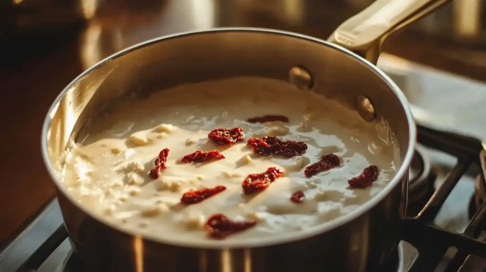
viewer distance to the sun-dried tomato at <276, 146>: 47.8 centimetres
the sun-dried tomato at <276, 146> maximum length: 3.4 centimetres
